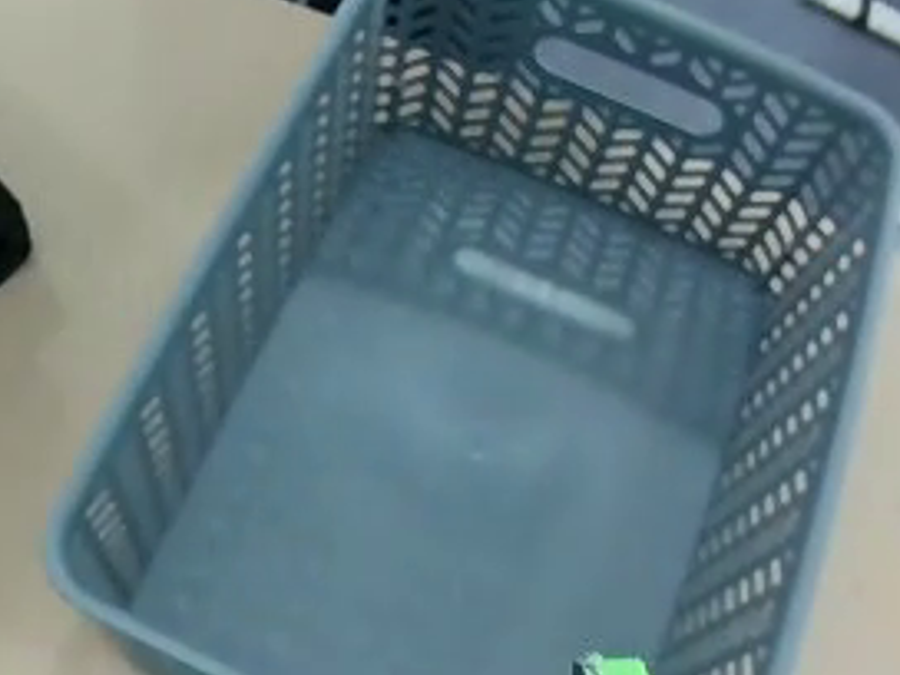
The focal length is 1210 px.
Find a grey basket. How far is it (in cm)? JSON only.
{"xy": [488, 405], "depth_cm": 50.2}
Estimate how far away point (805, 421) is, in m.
0.41
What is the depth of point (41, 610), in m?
0.46
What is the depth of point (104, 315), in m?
0.52
